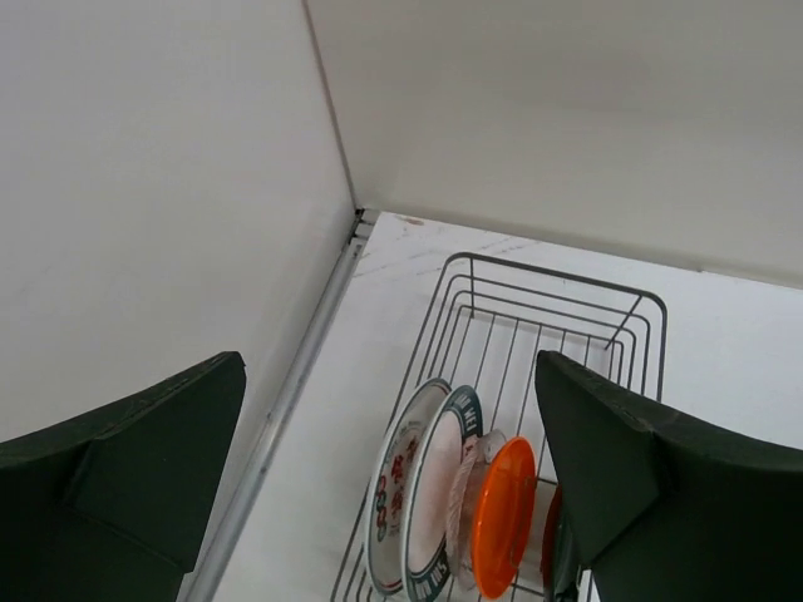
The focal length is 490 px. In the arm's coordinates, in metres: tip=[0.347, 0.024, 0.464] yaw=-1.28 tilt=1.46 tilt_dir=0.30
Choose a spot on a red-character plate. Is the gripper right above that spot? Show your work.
Red-character plate: pixel (395, 482)
Spot straight below the gripper: (426, 532)
Error right in the picture ≈ -0.022 m
Error up in the picture ≈ 0.032 m
Picture right, in the arm's axes = (cos(yaw), sin(yaw)) = (cos(-1.28), sin(-1.28)) = (0.287, -0.958)
Picture up, in the arm's axes = (-sin(yaw), cos(yaw)) = (0.958, 0.287)
Move = error right × picture right + error up × picture up = -0.022 × (0.287, -0.958) + 0.032 × (0.958, 0.287) = (0.024, 0.030) m
Goal = tip + move = (0.347, 0.024) + (0.024, 0.030) = (0.371, 0.054) m
Length of the move = √(0.024² + 0.030²) = 0.038 m
Lined up (within 0.02 m)? 0.038 ≥ 0.02, so no
